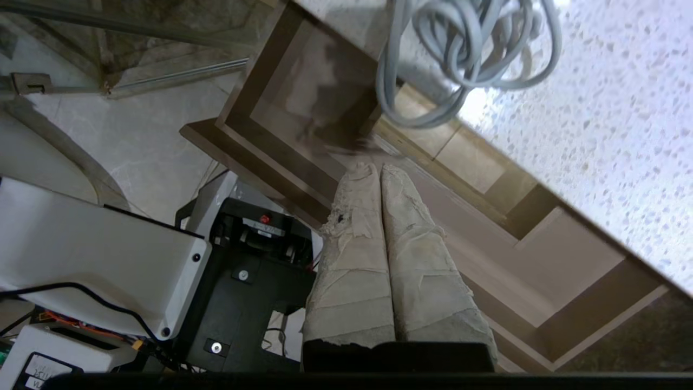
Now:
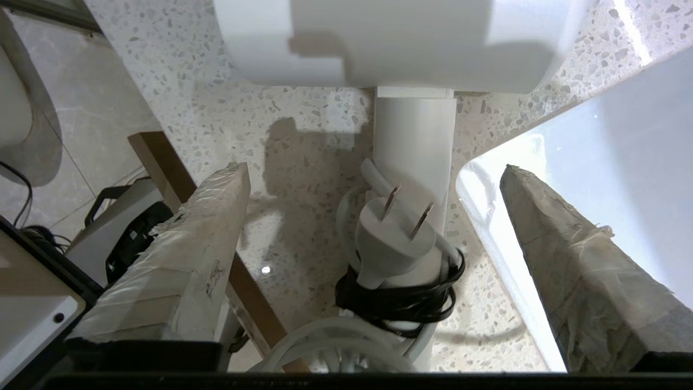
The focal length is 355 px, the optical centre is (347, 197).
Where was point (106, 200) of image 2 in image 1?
[183, 220]
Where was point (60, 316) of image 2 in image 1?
[197, 256]
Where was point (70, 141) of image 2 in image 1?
[131, 193]
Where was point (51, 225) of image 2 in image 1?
hidden
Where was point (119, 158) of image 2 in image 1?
[176, 190]
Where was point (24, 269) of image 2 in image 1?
[153, 229]
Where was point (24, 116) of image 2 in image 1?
[88, 189]
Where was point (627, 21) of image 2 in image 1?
out of view
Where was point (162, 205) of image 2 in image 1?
[230, 199]
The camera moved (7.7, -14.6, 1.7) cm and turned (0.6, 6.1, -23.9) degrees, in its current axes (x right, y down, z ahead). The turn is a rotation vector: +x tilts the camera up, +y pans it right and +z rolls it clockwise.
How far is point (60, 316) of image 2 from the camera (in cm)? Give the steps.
In image 1: (197, 256)
Lens distortion: small
With the camera's turn undone = (197, 256) rotated by (-0.6, -6.1, 23.9) degrees = (138, 185)
Disparity in y = 185 - 316 = -131 px
Pixels from centre = 185 - 197 = -12 px
Depth = (focal length · move down - pixels from centre · move ahead) / disparity = (355 · (-14.6) - (-12) · 1.7) / (-131) = (-5183 - (-20.4)) / (-131) = -5162.6 / (-131) = 39.4 cm
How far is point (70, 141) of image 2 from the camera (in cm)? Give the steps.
In image 1: (131, 193)
Lens distortion: small
With the camera's turn undone = (131, 193) rotated by (-0.6, -6.1, 23.9) degrees = (98, 95)
Disparity in y = 95 - 141 = -46 px
Pixels from centre = 95 - 197 = -102 px
Depth = (focal length · move down - pixels from centre · move ahead) / disparity = (355 · (-14.6) - (-102) · 1.7) / (-46) = (-5183 - (-173.4)) / (-46) = -5009.6 / (-46) = 108.9 cm
